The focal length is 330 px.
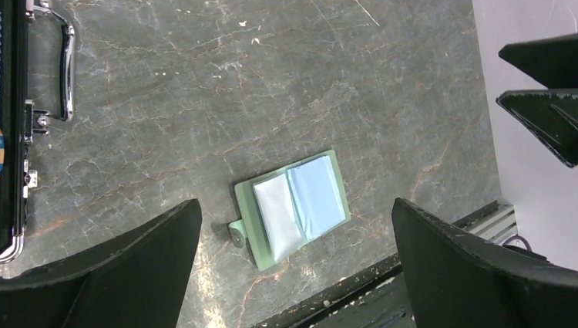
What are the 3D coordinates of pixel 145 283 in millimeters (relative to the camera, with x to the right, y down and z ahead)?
(-41, 34, 96)

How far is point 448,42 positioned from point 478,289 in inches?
27.84

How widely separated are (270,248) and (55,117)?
0.246 meters

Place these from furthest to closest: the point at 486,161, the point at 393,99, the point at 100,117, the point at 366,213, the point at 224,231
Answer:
the point at 486,161 > the point at 393,99 > the point at 366,213 > the point at 224,231 > the point at 100,117

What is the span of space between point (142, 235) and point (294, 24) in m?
0.405

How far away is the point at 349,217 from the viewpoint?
472 millimetres

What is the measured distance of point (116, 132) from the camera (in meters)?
0.319

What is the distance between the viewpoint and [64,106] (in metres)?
0.288

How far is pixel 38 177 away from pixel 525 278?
33.7 centimetres

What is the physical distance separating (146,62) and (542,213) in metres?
0.849

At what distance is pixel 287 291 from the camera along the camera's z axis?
1.351ft

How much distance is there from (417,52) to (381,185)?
26.6cm

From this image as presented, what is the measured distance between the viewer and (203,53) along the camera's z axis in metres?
0.370

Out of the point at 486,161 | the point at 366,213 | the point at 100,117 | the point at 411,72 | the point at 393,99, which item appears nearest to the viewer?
the point at 100,117

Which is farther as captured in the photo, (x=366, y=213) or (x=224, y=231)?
(x=366, y=213)

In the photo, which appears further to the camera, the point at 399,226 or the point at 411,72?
the point at 411,72

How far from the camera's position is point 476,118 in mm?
707

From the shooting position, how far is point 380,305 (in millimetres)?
500

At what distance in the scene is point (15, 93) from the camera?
0.247 meters

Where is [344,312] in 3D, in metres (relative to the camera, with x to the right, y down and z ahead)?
(0.077, 0.207, 0.460)

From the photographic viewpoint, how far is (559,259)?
72.2 centimetres

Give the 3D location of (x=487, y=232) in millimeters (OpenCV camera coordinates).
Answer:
(429, 148, 702)
